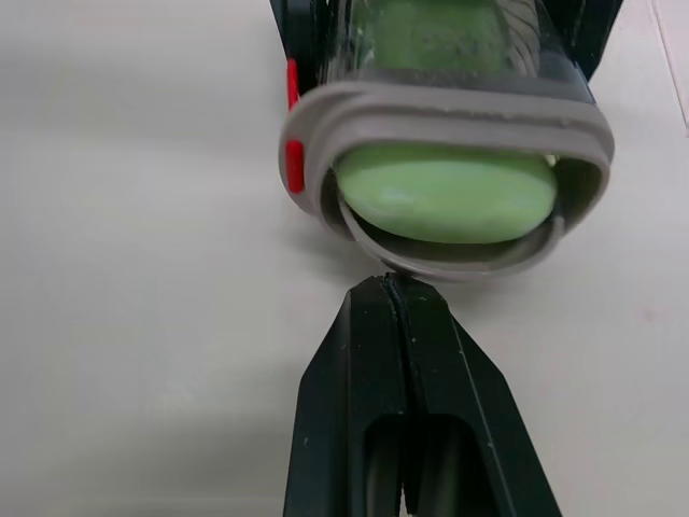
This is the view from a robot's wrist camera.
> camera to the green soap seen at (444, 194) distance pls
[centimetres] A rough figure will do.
Looks like 8cm.
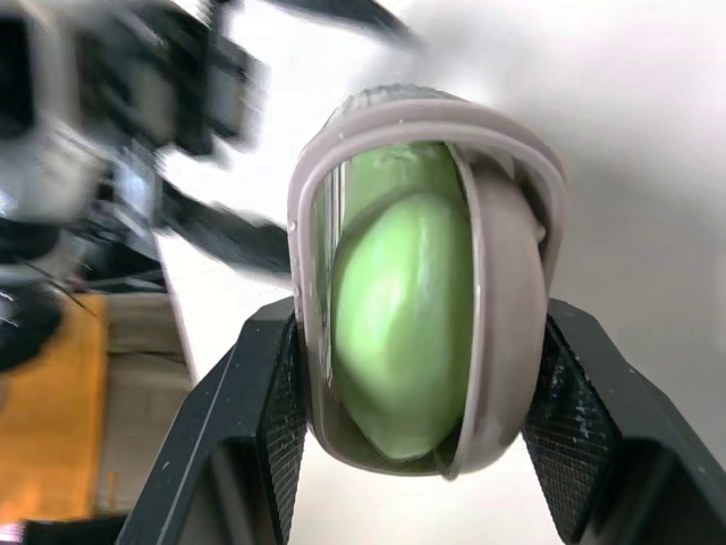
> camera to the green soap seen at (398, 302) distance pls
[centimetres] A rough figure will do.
Looks like 6cm.
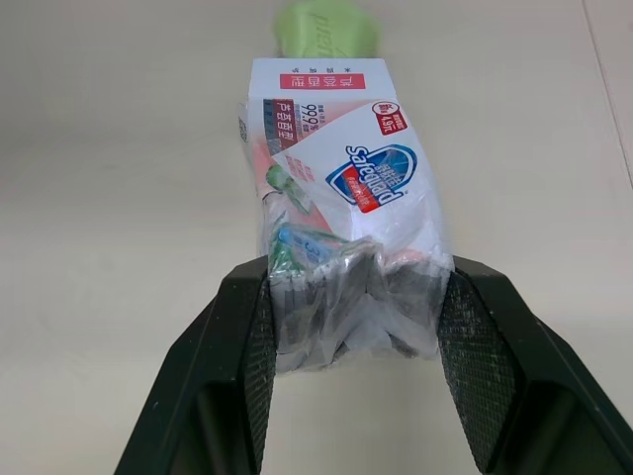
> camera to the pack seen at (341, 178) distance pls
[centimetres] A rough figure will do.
Looks like 10cm.
